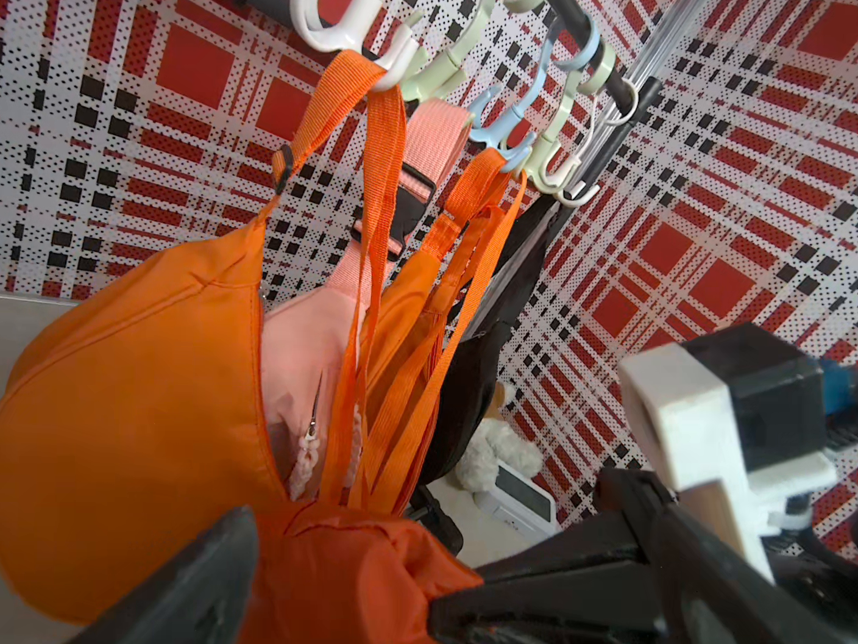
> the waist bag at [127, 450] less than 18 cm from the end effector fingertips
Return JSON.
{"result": false}
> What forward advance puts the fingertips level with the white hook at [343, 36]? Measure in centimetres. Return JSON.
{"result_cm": 21.1}
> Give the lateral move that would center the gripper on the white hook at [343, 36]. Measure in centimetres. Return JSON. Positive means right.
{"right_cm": -6.3}
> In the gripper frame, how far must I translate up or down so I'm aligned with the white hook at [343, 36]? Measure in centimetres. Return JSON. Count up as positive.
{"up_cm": 10.7}
